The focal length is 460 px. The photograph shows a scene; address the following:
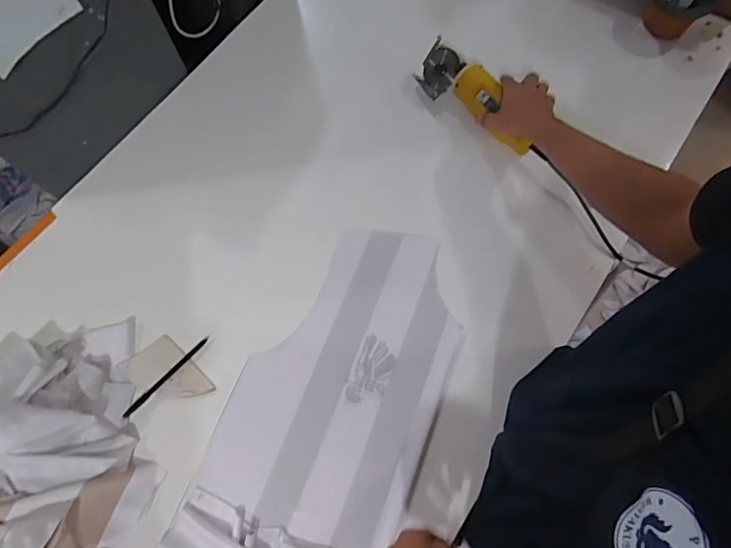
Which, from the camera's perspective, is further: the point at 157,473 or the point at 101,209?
the point at 101,209

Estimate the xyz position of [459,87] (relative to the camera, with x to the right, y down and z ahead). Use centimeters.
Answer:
(15.5, -30.8, 76.1)

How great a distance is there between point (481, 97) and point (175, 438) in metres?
0.683

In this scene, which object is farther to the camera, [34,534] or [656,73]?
[656,73]

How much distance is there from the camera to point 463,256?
68.5 centimetres

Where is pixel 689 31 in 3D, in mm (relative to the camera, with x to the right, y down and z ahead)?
(568, -425, 812)

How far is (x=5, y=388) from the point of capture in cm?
58.0

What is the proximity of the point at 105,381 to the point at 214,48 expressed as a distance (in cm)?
59.8

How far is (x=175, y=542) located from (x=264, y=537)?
10.9 cm

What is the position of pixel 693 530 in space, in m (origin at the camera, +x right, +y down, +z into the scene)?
(0.155, 0.121, 0.218)

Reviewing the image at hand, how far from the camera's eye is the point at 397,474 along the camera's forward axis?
61.0 centimetres

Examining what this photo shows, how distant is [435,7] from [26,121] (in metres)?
0.735

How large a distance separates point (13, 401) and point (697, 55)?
1.181 m

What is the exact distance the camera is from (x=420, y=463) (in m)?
0.614

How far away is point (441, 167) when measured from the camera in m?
0.774

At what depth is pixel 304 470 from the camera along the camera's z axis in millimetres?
620

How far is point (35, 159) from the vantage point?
2.197 feet

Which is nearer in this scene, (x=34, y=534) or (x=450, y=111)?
(x=34, y=534)

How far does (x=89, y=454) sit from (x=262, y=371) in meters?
0.234

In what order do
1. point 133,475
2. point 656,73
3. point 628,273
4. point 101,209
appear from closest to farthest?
point 133,475, point 628,273, point 101,209, point 656,73

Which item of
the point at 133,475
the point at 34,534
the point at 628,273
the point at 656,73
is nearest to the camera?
the point at 34,534

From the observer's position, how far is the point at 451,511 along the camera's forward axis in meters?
0.597

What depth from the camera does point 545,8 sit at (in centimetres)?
88.7
